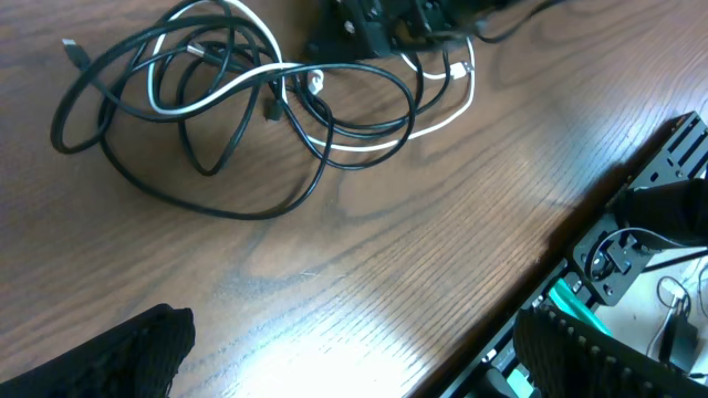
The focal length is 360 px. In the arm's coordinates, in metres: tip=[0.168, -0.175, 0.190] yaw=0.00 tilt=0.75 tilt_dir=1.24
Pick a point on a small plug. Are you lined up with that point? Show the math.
Small plug: pixel (77, 54)
Spot straight below the gripper: (279, 301)
Gap right in the image ≈ -0.166 m
Gap up in the image ≈ 0.182 m
Image right, in the arm's axes = (cos(yaw), sin(yaw)) = (cos(0.00), sin(0.00)) = (1.000, 0.000)
Image up, in the arm's axes = (-sin(yaw), cos(yaw)) = (0.000, 1.000)
Move = gap right × image right + gap up × image up = -0.166 × (1.000, 0.000) + 0.182 × (0.000, 1.000) = (-0.166, 0.182) m
Target = tip + move = (0.168, -0.175) + (-0.166, 0.182) = (0.002, 0.007) m
Length of the move = √((-0.166)² + 0.182²) = 0.246 m
Lined up (within 0.02 m)? 0.246 ≥ 0.02, so no
